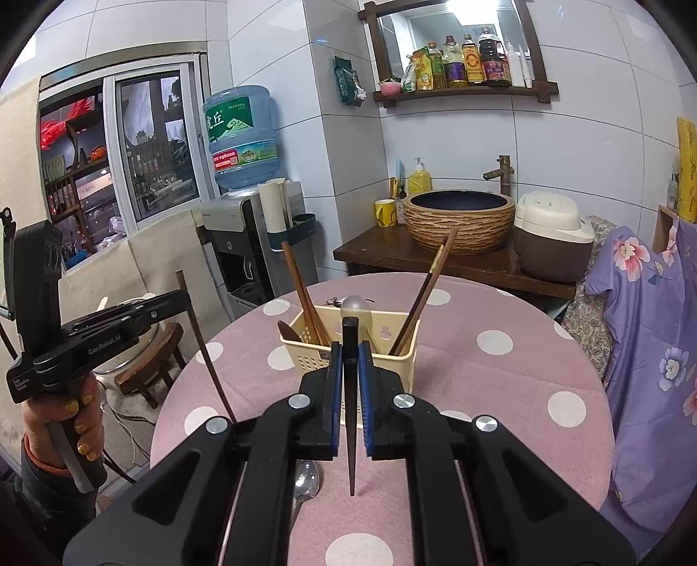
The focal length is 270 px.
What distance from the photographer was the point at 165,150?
2.768ft

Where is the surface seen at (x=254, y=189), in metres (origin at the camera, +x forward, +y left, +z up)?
(0.856, 0.333, 0.322)

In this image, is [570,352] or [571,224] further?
[571,224]

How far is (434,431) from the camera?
0.060m

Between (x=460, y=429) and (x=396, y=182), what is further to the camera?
(x=396, y=182)

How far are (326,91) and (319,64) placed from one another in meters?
0.113

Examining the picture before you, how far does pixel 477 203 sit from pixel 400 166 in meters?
0.388

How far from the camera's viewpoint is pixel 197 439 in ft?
0.170

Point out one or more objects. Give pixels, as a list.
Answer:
- basket [396, 365]
- black chopstick [350, 392]

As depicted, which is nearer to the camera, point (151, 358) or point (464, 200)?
point (151, 358)

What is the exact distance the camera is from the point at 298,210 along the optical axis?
39.26 inches

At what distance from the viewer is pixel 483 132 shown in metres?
0.836

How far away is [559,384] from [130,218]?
129.8 cm

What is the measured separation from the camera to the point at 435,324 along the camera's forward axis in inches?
19.62

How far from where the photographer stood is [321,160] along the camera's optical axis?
0.867 meters

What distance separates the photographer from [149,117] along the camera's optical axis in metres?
0.729

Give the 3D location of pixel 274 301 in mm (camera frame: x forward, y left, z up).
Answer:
(670, 194, -53)

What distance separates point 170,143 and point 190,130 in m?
0.107
